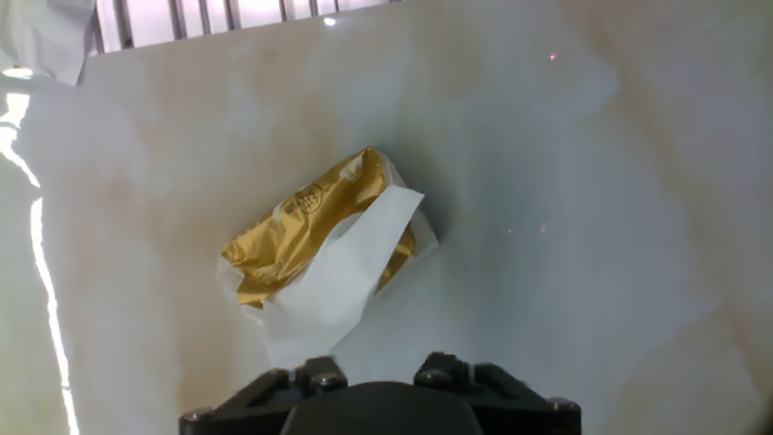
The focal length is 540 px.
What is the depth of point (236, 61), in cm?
40.3
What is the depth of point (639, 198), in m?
0.417
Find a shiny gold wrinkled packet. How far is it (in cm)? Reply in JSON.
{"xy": [272, 251], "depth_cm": 39.4}
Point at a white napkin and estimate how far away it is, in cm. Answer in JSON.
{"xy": [44, 24], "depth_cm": 39.5}
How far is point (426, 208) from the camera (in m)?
0.414
